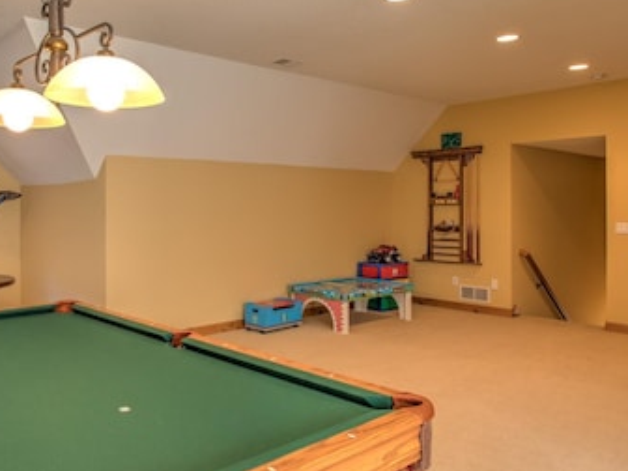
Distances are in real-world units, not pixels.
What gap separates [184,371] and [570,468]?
7.29ft

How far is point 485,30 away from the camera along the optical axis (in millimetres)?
4607

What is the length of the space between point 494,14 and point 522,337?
3.46 m

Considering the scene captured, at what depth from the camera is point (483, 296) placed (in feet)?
25.2

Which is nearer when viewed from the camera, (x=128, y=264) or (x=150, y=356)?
(x=150, y=356)

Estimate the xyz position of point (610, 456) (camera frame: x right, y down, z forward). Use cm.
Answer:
(153, 117, 350)

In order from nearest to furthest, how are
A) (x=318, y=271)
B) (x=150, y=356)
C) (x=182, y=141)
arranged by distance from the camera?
1. (x=150, y=356)
2. (x=182, y=141)
3. (x=318, y=271)

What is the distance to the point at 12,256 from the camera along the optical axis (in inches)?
252

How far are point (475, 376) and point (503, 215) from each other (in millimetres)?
3052

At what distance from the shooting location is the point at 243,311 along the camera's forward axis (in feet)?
21.2

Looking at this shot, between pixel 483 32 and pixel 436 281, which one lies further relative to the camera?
pixel 436 281

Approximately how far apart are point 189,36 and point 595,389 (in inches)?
155

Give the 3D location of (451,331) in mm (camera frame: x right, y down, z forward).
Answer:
(1383, 999, 6574)

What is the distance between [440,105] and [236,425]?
22.3 feet

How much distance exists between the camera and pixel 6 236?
6.34 m

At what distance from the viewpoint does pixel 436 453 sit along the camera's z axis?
3.38 meters

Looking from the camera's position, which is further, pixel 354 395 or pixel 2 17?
pixel 2 17

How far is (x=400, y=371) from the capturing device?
4.98 metres

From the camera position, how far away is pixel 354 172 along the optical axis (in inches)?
309

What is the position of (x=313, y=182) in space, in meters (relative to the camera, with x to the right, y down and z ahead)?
(-0.05, -0.66, 7.29)

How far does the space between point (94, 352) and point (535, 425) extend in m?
2.80

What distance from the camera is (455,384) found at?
4.71m

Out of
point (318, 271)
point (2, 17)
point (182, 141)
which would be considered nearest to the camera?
point (2, 17)
